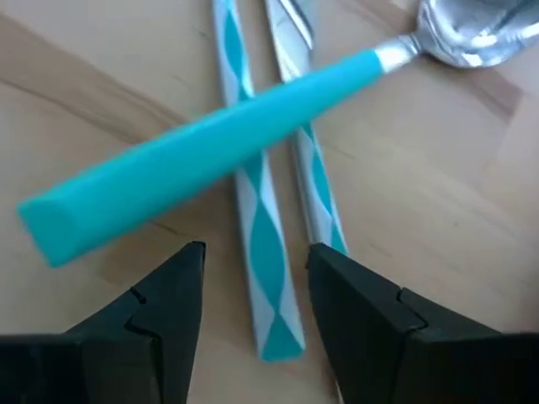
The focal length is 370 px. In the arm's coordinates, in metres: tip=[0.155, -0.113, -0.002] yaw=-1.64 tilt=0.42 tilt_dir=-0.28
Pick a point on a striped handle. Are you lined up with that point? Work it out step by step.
Striped handle: pixel (274, 309)
Spot straight below the gripper: (259, 260)
Offset right in the image: about 0.005 m
Offset up in the image: about -0.016 m
Image right, in the arm's axes = (cos(yaw), sin(yaw)) = (cos(-1.64), sin(-1.64)) = (-0.069, -0.998)
Image up, in the arm's axes = (-sin(yaw), cos(yaw)) = (0.998, -0.069)
Move = offset right * image right + offset up * image up = 0.005 * (-0.069, -0.998) + (-0.016) * (0.998, -0.069) = (-0.016, -0.004) m
New position = tip + move = (0.155, -0.113) + (-0.016, -0.004) = (0.139, -0.117) m
Distance to move = sqrt((-0.016)^2 + (-0.004)^2) = 0.016 m
Lined up (within 0.02 m)? 0.016 < 0.02, so yes
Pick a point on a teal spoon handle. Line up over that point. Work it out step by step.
Teal spoon handle: pixel (122, 191)
Spot straight below the gripper: (259, 260)
Offset right in the image: about -0.039 m
Offset up in the image: about 0.020 m
Image right, in the arm's axes = (cos(yaw), sin(yaw)) = (cos(-1.64), sin(-1.64)) = (-0.069, -0.998)
Image up, in the arm's axes = (-sin(yaw), cos(yaw)) = (0.998, -0.069)
Move = offset right * image right + offset up * image up = -0.039 * (-0.069, -0.998) + 0.020 * (0.998, -0.069) = (0.023, 0.038) m
New position = tip + move = (0.155, -0.113) + (0.023, 0.038) = (0.178, -0.075) m
Distance to move = sqrt(0.023^2 + 0.038^2) = 0.044 m
Lined up already (within 0.02 m)? 0.044 >= 0.02, so no
